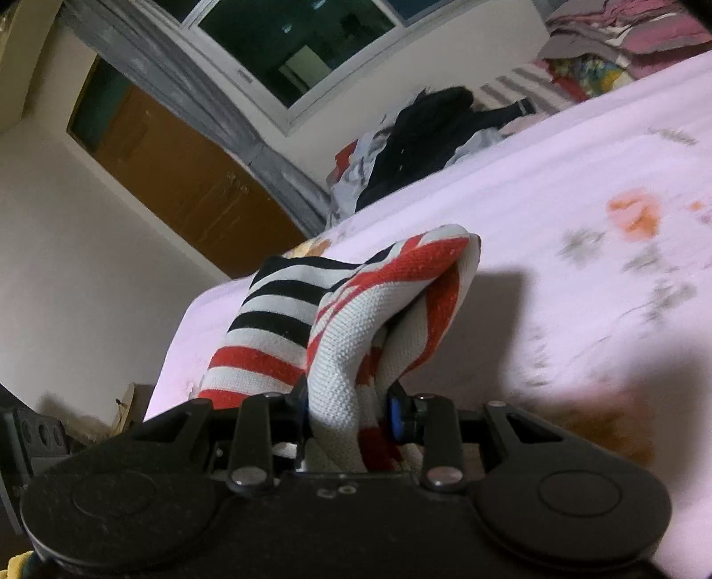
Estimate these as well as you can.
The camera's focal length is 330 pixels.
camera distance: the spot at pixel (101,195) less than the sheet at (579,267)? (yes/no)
no
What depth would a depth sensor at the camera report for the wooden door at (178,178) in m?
1.93
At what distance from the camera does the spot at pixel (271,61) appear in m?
1.44
